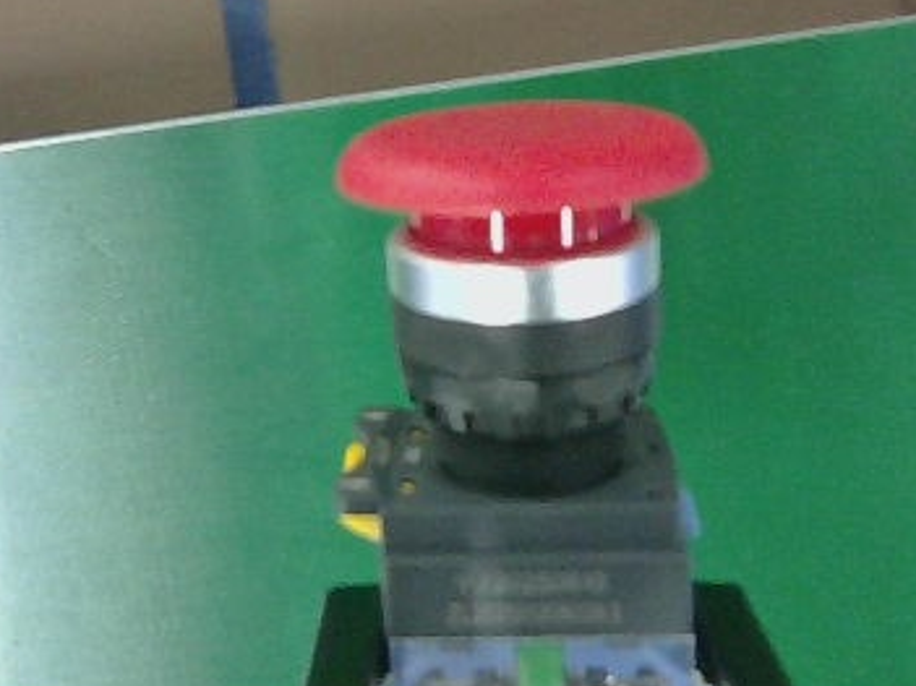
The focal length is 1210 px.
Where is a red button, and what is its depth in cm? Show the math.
Position in the image: (507, 178)
Endpoints: (343, 192), (705, 168)
Size in the image = √((705 − 343)² + (192 − 168)²) = 363 px
True size ≈ 4.2 cm
Distance from the camera = focal length × true size / size in the image = 1210 × 4.2 / 363 = 14.0 cm
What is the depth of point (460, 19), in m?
0.266
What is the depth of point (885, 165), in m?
0.200
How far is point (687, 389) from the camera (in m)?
0.205
